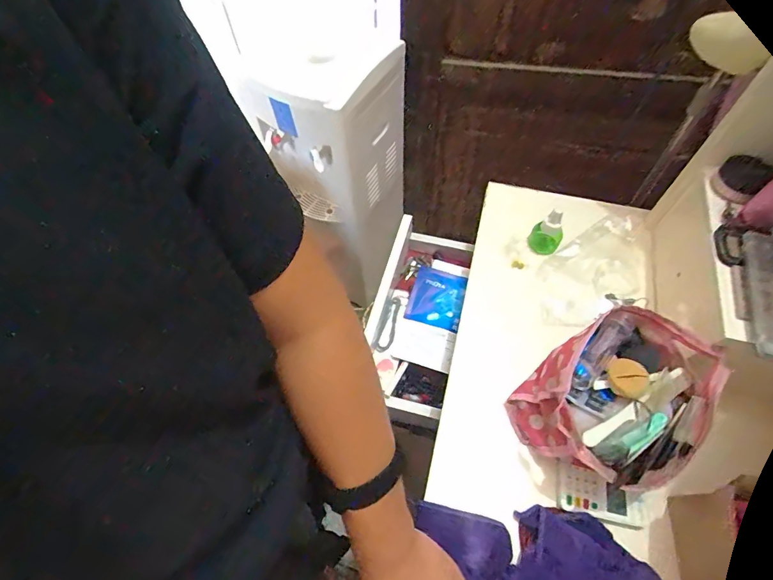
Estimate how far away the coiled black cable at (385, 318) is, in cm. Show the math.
Edge pixels: (397, 296), (379, 353)
Real size ≈ 9.7 cm
Apparent size = √((397 - 379)² + (353 - 296)²) = 60 px
Focal length ≈ 420 px
Distance = focal length × real size / apparent size = 420 × 9.7 / 60 = 67.9 cm
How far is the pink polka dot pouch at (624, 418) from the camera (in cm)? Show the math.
Edge pixels: (543, 360), (704, 441)
Real size ≈ 20.2 cm
Apparent size = √((704 - 543)² + (441 - 360)²) = 180 px
Distance = focal length × real size / apparent size = 420 × 20.2 / 180 = 47.1 cm
